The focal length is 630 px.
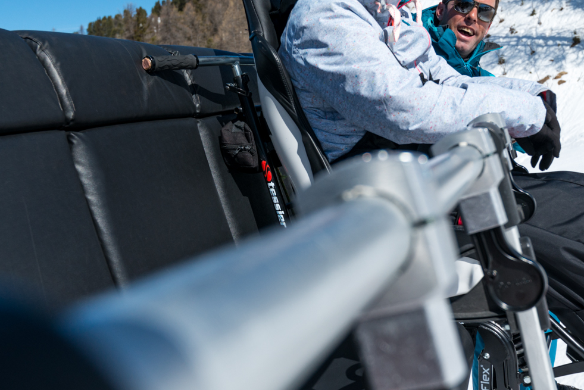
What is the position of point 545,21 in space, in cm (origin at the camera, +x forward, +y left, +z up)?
(1585, -655, 446)

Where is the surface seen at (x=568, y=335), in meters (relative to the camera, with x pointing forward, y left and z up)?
(1.70, -0.79, -0.40)

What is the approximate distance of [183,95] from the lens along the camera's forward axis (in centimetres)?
286

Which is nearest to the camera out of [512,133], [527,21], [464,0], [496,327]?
[496,327]

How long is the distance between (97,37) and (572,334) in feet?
6.87

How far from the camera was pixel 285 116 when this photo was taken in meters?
1.97

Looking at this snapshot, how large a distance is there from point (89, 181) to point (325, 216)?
1.93m

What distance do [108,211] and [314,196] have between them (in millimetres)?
1852

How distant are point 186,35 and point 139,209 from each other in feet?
79.2

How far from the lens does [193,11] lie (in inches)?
1135

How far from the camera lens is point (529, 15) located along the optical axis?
54.3 ft

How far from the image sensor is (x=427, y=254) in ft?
1.49

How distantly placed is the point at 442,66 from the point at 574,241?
1.09 meters

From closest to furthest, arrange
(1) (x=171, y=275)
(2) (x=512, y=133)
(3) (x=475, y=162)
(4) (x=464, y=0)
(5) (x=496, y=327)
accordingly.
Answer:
(1) (x=171, y=275) → (3) (x=475, y=162) → (5) (x=496, y=327) → (2) (x=512, y=133) → (4) (x=464, y=0)

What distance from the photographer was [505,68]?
13.9 m

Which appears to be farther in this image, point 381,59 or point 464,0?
point 464,0

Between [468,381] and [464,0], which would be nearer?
[468,381]

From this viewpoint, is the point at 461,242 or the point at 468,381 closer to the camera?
the point at 461,242

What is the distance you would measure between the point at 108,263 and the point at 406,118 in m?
1.11

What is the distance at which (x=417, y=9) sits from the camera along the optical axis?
87.4 inches

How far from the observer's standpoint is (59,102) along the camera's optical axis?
2.20 meters

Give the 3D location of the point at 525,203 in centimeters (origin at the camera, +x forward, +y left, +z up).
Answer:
(141, -54, -2)

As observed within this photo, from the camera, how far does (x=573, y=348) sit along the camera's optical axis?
172cm
